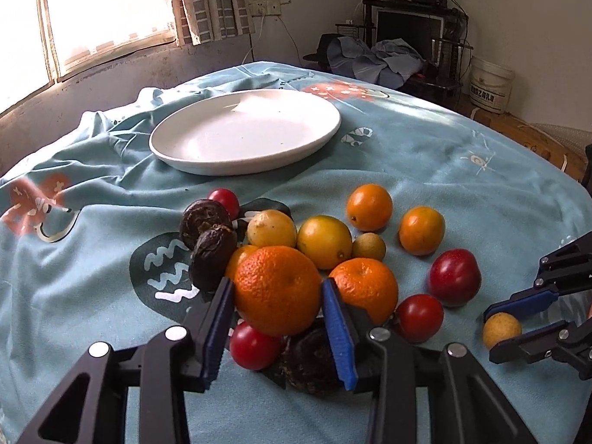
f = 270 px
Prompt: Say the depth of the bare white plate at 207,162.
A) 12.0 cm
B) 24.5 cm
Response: B) 24.5 cm

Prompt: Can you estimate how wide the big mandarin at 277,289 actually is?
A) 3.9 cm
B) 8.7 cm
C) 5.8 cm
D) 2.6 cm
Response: A) 3.9 cm

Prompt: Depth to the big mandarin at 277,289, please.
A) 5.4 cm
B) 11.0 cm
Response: B) 11.0 cm

